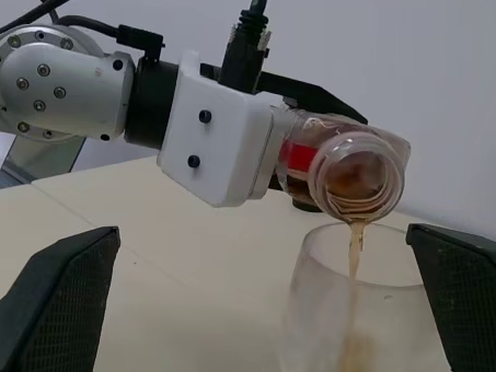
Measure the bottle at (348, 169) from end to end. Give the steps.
Physical span: about 5.7 cm
Opposite edges: (279, 157), (403, 180)
Apparent span = sqrt((403 - 279)^2 + (180 - 157)^2) = 126 px
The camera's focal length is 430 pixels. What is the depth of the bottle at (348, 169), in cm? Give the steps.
Depth = focal length * physical span / apparent span = 430 * 5.7 / 126 = 19.5 cm
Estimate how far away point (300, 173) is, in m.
0.205
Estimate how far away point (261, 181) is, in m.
0.201
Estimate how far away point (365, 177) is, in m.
0.196
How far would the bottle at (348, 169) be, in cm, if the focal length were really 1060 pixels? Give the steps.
Depth = focal length * physical span / apparent span = 1060 * 5.7 / 126 = 48.0 cm
